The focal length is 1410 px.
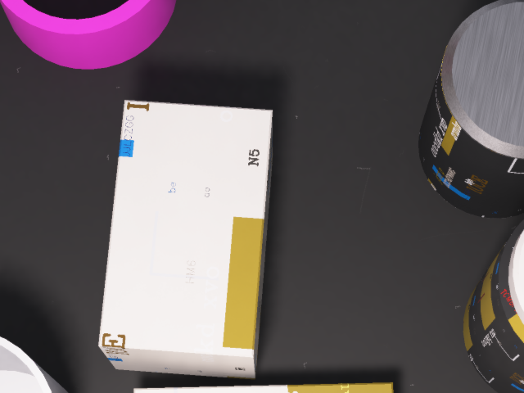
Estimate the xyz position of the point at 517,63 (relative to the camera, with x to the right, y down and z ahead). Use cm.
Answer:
(10.9, -5.7, 60.2)

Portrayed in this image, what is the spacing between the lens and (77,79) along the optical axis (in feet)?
2.359

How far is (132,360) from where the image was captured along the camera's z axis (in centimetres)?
64.7

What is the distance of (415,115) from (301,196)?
71 millimetres

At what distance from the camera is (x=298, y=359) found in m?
0.680

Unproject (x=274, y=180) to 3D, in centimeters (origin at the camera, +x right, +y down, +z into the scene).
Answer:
(0.6, -0.8, 70.4)

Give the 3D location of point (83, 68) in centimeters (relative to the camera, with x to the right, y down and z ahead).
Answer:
(-9.1, -6.5, 71.9)

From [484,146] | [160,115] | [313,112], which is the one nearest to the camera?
[484,146]

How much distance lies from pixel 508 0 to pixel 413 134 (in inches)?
4.54

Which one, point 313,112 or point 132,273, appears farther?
point 313,112

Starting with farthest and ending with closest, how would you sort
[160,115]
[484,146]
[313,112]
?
[313,112] → [160,115] → [484,146]

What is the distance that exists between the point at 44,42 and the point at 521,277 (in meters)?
0.275

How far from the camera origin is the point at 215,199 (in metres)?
0.627

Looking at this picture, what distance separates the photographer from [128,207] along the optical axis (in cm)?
62.6

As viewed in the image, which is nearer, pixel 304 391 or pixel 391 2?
pixel 304 391

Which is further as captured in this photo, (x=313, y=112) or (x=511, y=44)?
(x=313, y=112)

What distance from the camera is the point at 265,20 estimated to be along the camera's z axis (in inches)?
28.60

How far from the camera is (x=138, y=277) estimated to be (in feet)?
2.028

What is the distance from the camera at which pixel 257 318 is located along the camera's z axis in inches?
24.86

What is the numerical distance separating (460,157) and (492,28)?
6.0 cm

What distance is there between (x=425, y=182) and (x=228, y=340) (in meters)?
0.150

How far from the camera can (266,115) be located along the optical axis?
0.637m

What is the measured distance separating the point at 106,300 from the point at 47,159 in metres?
0.120
